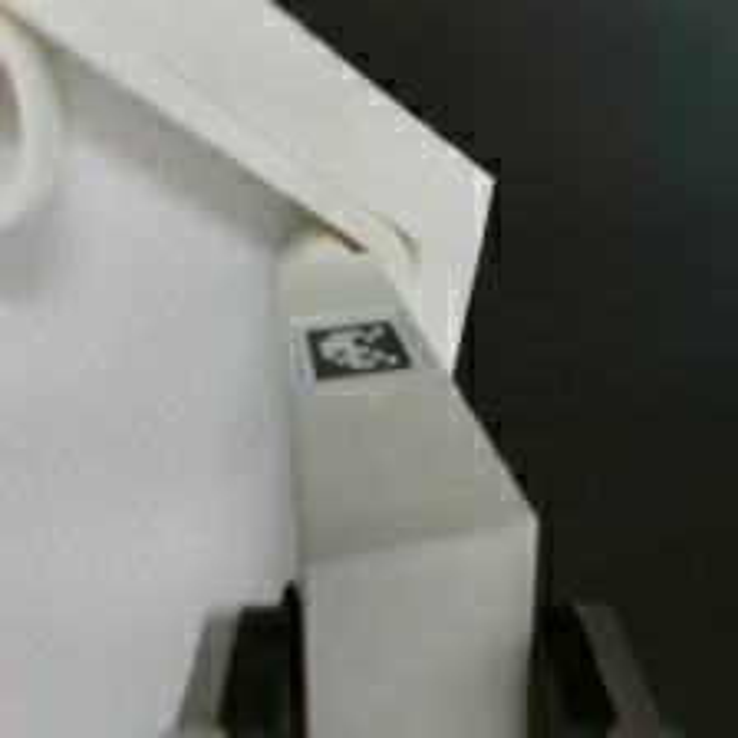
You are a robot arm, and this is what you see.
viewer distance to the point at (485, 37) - 198 mm
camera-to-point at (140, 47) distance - 145 mm
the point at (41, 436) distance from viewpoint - 176 mm
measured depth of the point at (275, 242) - 186 mm
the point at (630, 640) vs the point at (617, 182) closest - The point at (617, 182)
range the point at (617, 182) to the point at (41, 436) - 228 mm
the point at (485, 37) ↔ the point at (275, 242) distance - 91 mm
